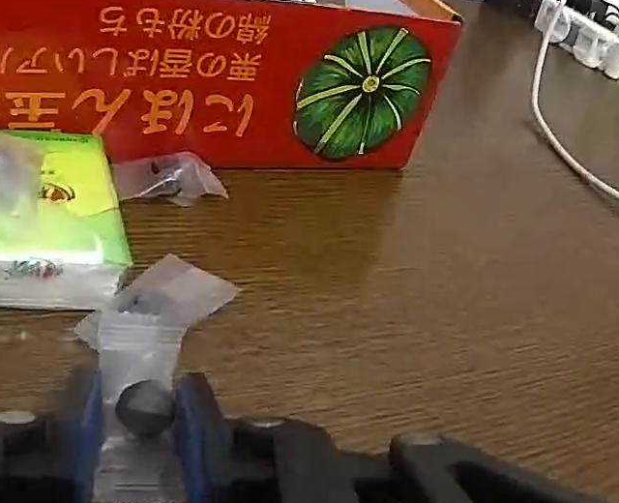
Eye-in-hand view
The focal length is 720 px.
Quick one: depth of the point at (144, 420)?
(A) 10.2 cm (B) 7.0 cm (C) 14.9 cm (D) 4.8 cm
(C) 14.9 cm
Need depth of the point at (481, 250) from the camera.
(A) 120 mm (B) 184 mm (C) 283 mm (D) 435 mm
(C) 283 mm
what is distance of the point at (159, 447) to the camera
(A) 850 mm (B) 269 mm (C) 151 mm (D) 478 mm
(C) 151 mm
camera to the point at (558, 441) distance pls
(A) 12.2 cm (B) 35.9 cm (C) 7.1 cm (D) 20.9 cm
(D) 20.9 cm
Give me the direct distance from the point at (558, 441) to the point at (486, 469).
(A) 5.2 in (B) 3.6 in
(A) 5.2 in
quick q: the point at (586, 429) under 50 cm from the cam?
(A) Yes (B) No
(A) Yes
